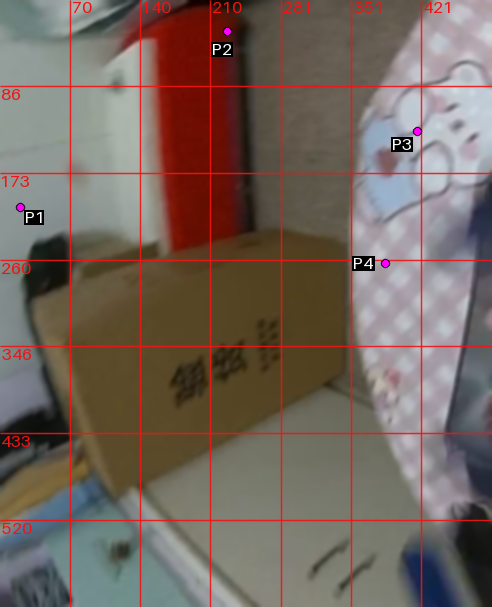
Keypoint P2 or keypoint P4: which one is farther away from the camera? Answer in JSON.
{"value": "keypoint P2"}

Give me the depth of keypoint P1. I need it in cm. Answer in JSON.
{"value_cm": 132.4}

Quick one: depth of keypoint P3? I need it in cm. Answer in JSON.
{"value_cm": 24.6}

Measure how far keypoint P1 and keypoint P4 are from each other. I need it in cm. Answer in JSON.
{"value_cm": 137.3}

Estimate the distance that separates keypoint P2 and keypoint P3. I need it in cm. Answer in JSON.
{"value_cm": 126.1}

